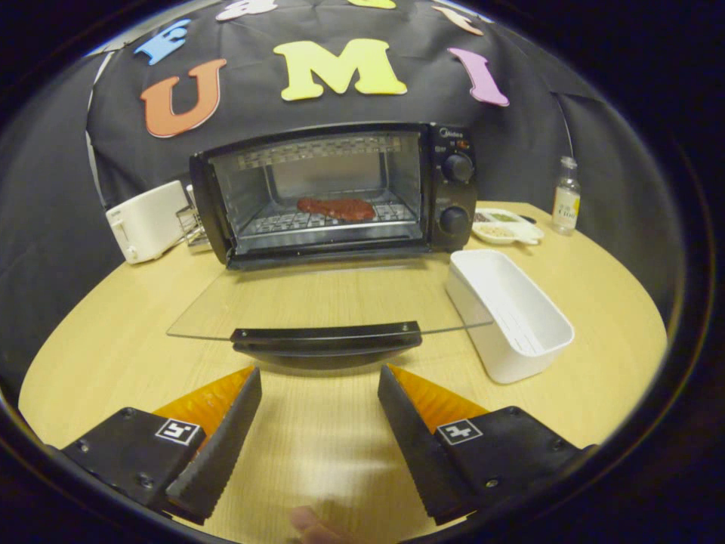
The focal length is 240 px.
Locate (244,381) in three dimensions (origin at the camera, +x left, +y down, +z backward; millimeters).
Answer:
(65, 72, -113)

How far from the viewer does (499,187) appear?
2.098 feet

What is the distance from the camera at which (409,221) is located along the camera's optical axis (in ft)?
0.977

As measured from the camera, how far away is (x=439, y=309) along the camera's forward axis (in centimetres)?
23.8

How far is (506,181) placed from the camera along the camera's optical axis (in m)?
0.629

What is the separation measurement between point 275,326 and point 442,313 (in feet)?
0.541

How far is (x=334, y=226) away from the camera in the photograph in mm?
300

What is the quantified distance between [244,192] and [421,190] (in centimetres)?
24.7

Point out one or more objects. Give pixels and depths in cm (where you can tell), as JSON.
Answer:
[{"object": "small clear bottle", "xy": [566, 198]}, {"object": "white divided dish", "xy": [505, 227], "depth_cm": 37.8}, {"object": "small wire rack", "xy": [191, 224]}, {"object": "white rectangular container", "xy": [507, 313], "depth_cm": 20.7}, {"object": "wooden table", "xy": [596, 288]}, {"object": "white toaster", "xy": [148, 221], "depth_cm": 33.5}]

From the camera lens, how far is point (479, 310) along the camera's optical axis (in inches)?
7.17

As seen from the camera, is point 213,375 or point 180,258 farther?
point 180,258

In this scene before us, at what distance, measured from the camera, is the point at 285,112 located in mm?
475

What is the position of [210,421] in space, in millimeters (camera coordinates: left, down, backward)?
(62, 76, -70)

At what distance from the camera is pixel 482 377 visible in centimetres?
16.3

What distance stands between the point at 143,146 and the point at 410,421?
89.4cm

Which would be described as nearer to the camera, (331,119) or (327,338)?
(327,338)

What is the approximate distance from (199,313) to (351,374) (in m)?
0.191

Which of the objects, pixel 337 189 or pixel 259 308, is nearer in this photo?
pixel 259 308
